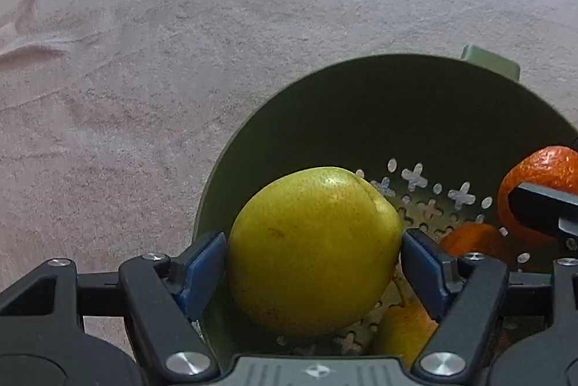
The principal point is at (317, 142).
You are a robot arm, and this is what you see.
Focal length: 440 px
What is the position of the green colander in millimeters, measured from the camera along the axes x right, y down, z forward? (30, -15, 231)
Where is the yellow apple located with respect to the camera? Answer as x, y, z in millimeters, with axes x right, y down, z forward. (-1, 36, 129)
